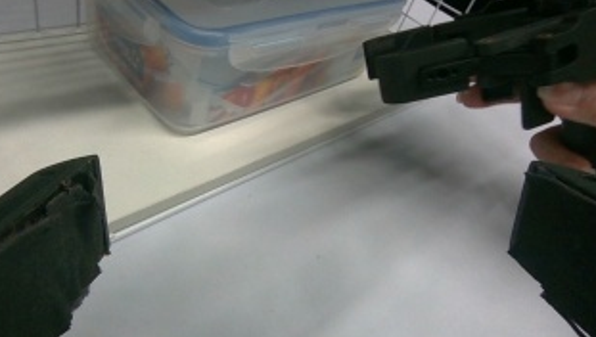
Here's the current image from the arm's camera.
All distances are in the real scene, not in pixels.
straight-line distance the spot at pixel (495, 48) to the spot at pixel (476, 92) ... 6 centimeters.
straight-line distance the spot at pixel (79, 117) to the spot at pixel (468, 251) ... 24 centimeters.
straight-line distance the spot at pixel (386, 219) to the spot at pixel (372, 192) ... 2 centimeters.
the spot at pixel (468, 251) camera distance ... 26 centimeters.
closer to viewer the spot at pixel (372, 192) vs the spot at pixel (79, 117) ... The spot at pixel (79, 117).
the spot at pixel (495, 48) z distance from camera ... 18 centimeters.
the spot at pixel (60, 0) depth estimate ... 30 centimeters.
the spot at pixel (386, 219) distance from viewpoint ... 25 centimeters.
